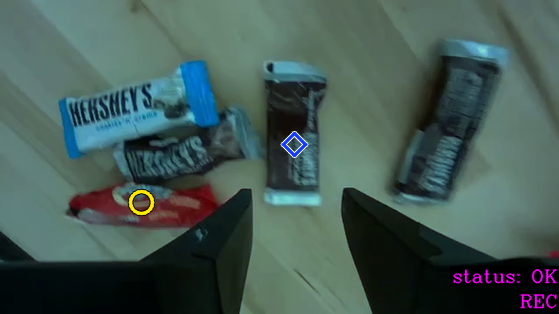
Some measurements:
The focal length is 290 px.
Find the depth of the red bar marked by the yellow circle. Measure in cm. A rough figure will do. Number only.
15
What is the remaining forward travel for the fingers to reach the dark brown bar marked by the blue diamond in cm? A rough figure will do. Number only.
4
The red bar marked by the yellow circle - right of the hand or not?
No
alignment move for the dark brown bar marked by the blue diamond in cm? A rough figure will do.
0 left / 1 up
